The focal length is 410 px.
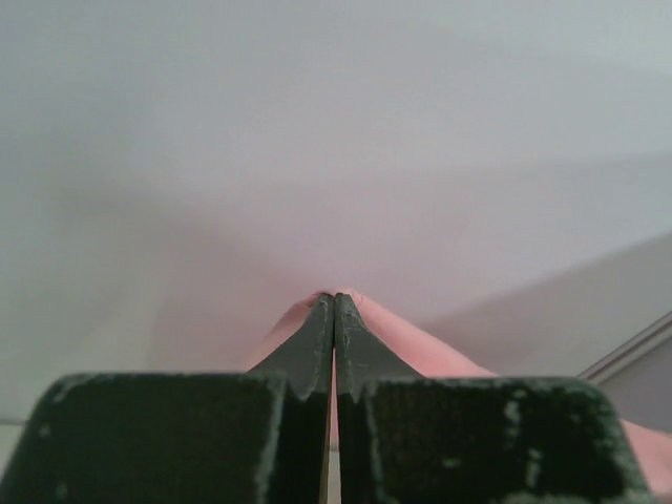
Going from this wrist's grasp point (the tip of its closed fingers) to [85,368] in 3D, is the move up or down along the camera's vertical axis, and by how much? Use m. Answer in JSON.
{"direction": "down", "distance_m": 0.120}

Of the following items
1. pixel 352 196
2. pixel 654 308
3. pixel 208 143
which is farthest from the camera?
pixel 654 308

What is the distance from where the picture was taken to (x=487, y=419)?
3.0 centimetres

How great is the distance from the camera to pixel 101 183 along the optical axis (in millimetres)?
329

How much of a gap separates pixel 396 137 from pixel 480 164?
0.100 meters

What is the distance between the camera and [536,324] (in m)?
0.634

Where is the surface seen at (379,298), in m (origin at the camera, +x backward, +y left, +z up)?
(-0.504, -0.052, -0.058)

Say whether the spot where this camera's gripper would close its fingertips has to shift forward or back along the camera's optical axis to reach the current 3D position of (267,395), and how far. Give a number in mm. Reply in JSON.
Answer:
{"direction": "back", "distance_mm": 116}

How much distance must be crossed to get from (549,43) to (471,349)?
1.472 ft

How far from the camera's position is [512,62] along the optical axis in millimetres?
340

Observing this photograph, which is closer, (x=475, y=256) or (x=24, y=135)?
(x=24, y=135)

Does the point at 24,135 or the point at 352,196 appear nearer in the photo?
the point at 24,135

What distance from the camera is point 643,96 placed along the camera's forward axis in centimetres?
39.4

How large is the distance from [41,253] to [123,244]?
70mm

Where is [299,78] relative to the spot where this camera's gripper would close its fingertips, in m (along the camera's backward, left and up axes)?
(-0.159, 0.027, 0.151)

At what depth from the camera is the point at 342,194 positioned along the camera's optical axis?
0.389 meters

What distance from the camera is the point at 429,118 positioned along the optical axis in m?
0.356

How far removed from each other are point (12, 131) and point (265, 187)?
0.189 metres

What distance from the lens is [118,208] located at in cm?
34.7

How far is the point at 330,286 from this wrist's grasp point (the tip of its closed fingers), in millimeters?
320

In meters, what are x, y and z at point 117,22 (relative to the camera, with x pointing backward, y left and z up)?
(-0.260, 0.144, 0.149)

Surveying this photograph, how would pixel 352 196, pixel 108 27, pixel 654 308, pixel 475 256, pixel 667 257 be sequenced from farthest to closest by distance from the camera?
pixel 654 308 → pixel 667 257 → pixel 475 256 → pixel 352 196 → pixel 108 27

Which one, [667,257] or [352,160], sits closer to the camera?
[352,160]

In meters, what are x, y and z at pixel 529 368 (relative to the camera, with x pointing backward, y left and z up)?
(-0.733, -0.353, -0.213)

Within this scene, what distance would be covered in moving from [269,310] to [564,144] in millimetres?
366

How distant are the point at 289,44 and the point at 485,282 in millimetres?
383

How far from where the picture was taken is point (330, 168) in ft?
1.202
